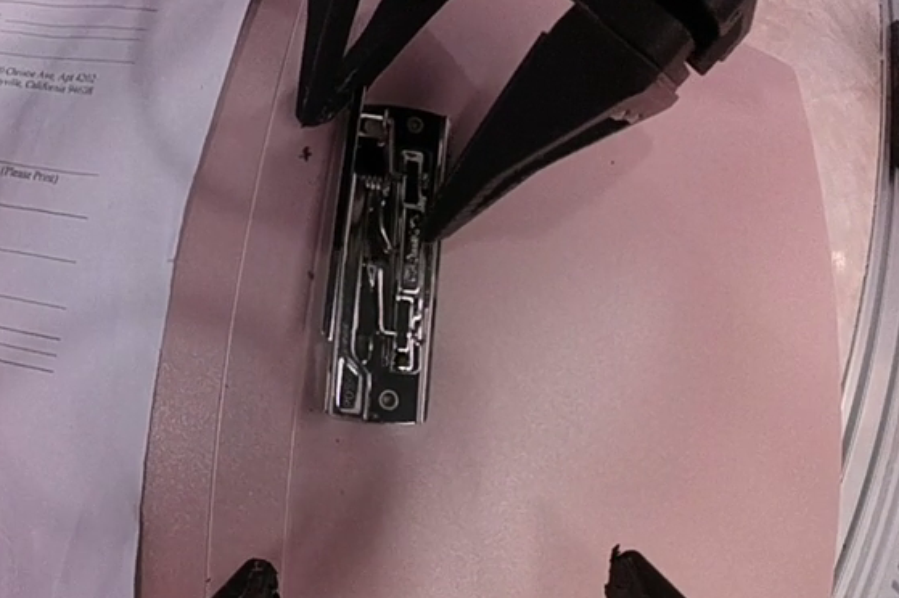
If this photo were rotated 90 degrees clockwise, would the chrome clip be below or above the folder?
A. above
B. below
A
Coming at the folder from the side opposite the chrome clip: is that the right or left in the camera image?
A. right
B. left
A
